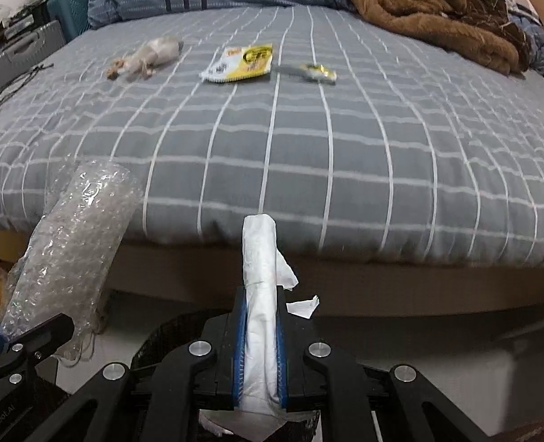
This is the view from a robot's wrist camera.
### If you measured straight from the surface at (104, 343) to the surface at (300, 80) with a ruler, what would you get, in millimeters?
751 mm

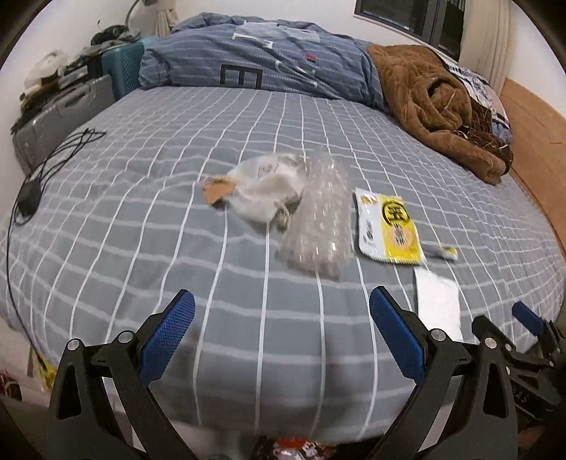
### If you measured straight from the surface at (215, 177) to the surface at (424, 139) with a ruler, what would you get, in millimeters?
664 mm

